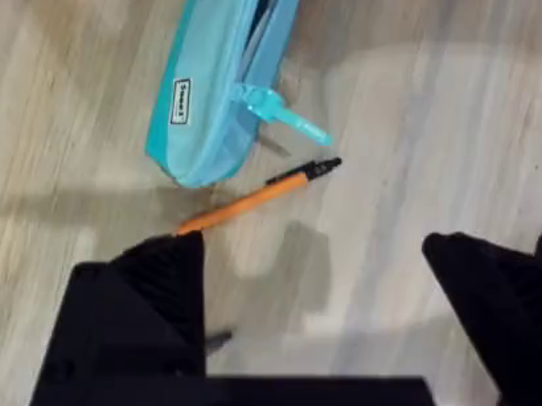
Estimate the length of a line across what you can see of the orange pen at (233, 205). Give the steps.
Real size ≈ 14.7 cm
Opposite edges: (176, 232), (340, 158)
Apparent size = √((340 − 176)² + (232 − 158)²) = 180 px
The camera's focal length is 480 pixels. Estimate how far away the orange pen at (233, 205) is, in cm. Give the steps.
Distance from the camera = focal length × real size / apparent size = 480 × 14.7 / 180 = 39.2 cm
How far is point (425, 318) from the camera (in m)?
0.41
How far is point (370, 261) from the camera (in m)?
0.40
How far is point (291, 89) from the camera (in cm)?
40.1
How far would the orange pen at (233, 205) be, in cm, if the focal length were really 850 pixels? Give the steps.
Distance from the camera = focal length × real size / apparent size = 850 × 14.7 / 180 = 69.4 cm
